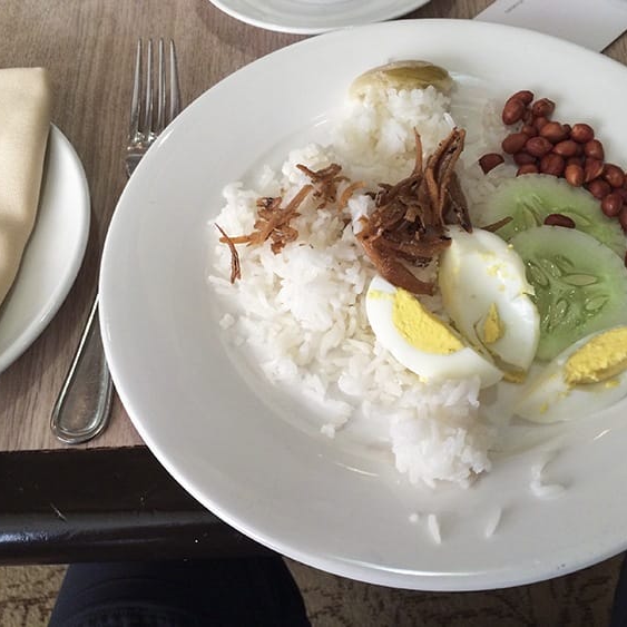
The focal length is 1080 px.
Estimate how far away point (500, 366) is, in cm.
43.2
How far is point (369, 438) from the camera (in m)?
0.417
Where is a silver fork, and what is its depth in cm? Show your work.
Location: (90, 356)
Endpoints: (70, 443), (160, 39)
Size in the image = sqrt((160 - 70)**2 + (443 - 39)**2) = 414 px
True size ~ 16.8 cm
Distance = focal length * true size / size in the image = 1080 * 16.8 / 414 = 43.8 cm
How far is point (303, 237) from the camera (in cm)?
46.1
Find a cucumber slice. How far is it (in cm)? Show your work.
Location: (547, 202)
Endpoints: (490, 196), (620, 225)
Size in the image = sqrt((620 - 490)**2 + (225 - 196)**2) = 133 px
True size ~ 5.9 cm
Distance = focal length * true size / size in the image = 1080 * 5.9 / 133 = 47.9 cm
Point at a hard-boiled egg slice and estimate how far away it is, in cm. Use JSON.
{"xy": [589, 374], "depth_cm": 41.0}
